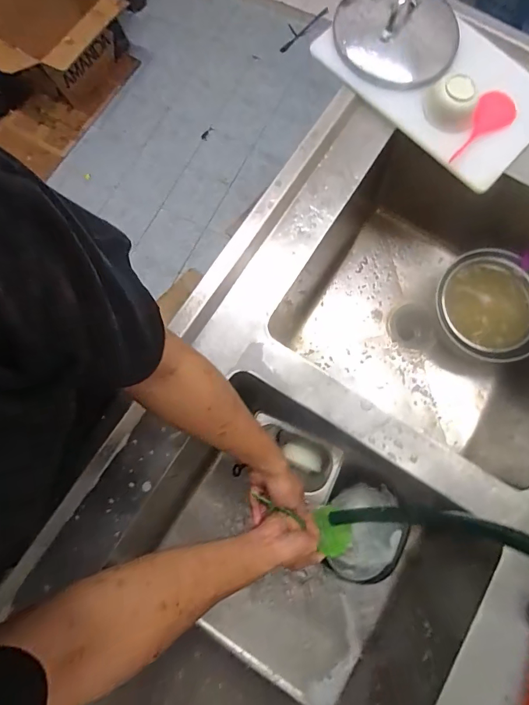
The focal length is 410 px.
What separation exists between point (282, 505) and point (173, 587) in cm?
20.2

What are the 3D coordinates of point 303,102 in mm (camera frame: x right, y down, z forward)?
(177, -1101, 1666)

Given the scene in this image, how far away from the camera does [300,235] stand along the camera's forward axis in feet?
2.135

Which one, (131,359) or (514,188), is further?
(514,188)

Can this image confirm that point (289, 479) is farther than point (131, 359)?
Yes

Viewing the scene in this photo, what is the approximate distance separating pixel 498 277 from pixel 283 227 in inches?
18.83

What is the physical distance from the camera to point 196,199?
5.479 ft

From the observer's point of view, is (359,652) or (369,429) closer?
(369,429)

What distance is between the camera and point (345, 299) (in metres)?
0.944

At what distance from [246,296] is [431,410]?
0.517 m

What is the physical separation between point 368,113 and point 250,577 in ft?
2.444

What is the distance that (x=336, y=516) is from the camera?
0.658 meters

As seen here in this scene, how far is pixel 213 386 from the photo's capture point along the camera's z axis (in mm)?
471

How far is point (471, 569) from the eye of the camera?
0.618 m

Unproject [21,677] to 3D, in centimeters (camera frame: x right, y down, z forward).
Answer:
(-17.7, 24.0, 36.0)

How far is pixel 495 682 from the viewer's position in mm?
541

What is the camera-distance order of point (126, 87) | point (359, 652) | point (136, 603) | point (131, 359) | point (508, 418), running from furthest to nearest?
point (126, 87)
point (359, 652)
point (508, 418)
point (136, 603)
point (131, 359)

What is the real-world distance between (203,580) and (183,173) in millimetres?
1589

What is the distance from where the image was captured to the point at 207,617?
0.847 m

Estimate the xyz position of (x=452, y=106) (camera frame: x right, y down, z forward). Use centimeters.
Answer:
(31.1, -40.9, 59.8)

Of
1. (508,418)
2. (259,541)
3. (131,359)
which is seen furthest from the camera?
(508,418)

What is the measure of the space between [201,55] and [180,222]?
84.0 cm

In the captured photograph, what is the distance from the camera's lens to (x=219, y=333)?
2.122ft
